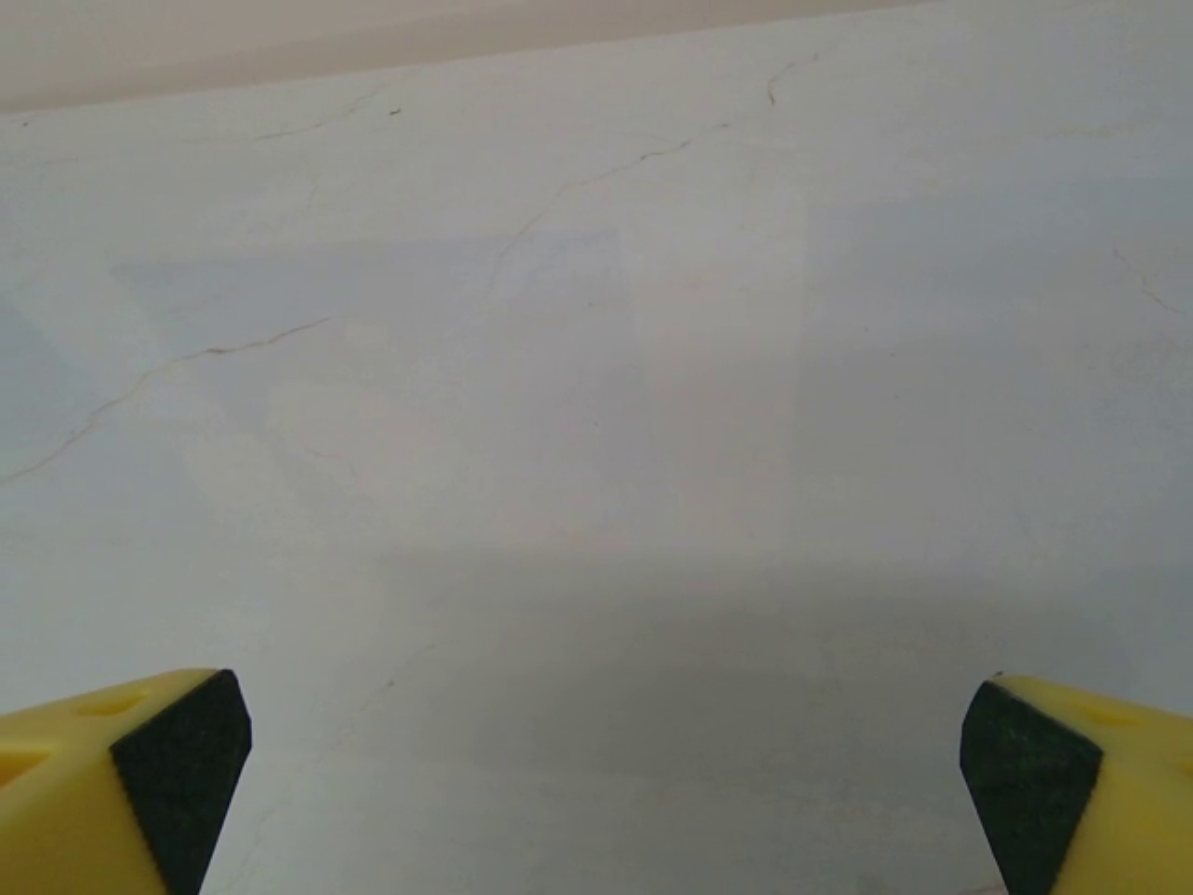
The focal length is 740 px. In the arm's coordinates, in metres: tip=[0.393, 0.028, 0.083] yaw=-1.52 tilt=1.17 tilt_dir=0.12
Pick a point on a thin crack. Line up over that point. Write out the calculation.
Thin crack: at (81, 433)
Spot straight below the gripper: (656, 836)
Gap right in the image ~ -0.199 m
Gap up in the image ~ 0.134 m
Image right, in the arm's axes = (cos(yaw), sin(yaw)) = (cos(-1.52), sin(-1.52)) = (0.051, -0.999)
Image up, in the arm's axes = (-sin(yaw), cos(yaw)) = (0.999, 0.051)
Move = gap right * image right + gap up * image up = -0.199 * (0.051, -0.999) + 0.134 * (0.999, 0.051) = (0.124, 0.206) m
Goal = tip + move = (0.393, 0.028) + (0.124, 0.206) = (0.517, 0.234) m
Distance to move = sqrt(0.124**2 + 0.206**2) = 0.240 m
Lined up already (within 0.02 m)? 0.240 >= 0.02, so no
